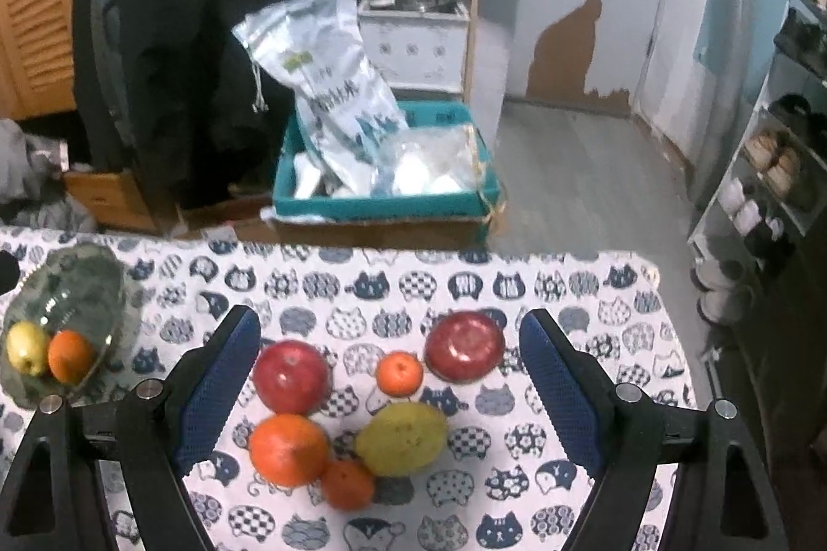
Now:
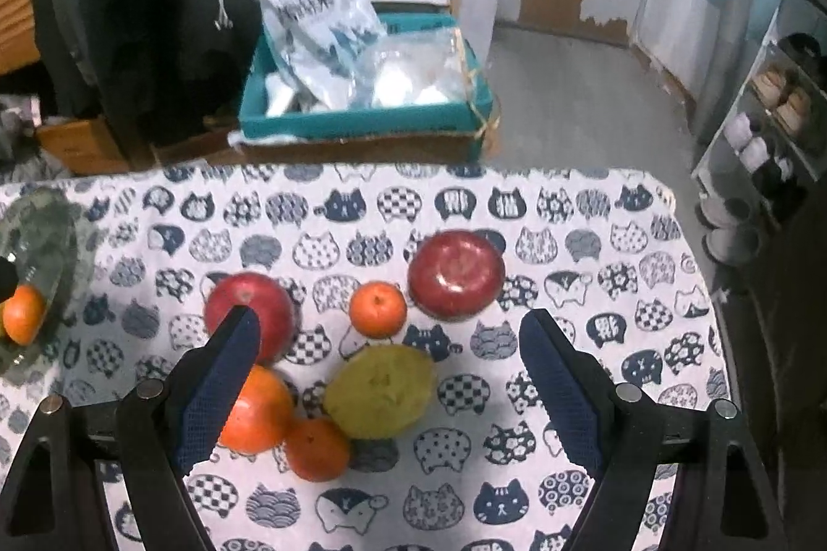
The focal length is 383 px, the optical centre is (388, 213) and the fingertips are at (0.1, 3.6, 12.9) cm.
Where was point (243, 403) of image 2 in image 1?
[280, 444]
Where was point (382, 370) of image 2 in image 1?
[403, 419]
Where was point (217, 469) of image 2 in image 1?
[256, 501]
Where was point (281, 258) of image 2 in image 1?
[316, 328]
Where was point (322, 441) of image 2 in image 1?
[353, 478]
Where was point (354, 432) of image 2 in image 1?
[378, 470]
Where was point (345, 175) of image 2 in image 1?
[372, 259]
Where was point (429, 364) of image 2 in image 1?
[442, 417]
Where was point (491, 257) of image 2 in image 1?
[494, 332]
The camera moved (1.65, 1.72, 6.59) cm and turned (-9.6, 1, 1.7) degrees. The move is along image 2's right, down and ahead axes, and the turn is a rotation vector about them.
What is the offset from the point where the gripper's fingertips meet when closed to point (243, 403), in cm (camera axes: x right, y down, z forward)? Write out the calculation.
Match in image 1: (280, 444)
Lens distortion: too large to triangulate
Estimated depth: about 20.7 cm
Right of the camera: about -9.1 cm
Down from the camera: about 12.0 cm
From the fingertips = (right, down, depth) - fingertips = (-9.1, 12.0, 20.7) - (0.1, 3.6, 12.9) = (-9.2, 8.4, 7.8) cm
Would the fingertips close on that exact spot? no
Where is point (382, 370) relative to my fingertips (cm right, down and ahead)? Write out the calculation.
Match in image 1: (403, 419)
Lens distortion: too large to triangulate
Estimated depth: about 22.7 cm
Right of the camera: about -0.4 cm
Down from the camera: about 9.9 cm
From the fingertips = (right, down, depth) - fingertips = (-0.4, 9.9, 22.7) - (0.1, 3.6, 12.9) = (-0.5, 6.3, 9.8) cm
Would the fingertips close on that exact spot? no
